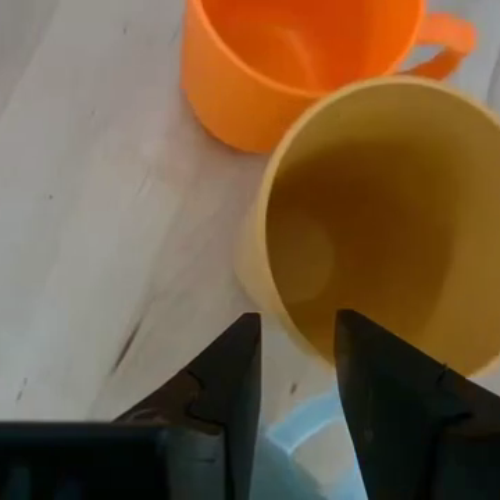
What's the straight-line gap from fingertip to the orange cup seen at (275,50)? No need to be exact.
Answer:
17 centimetres.
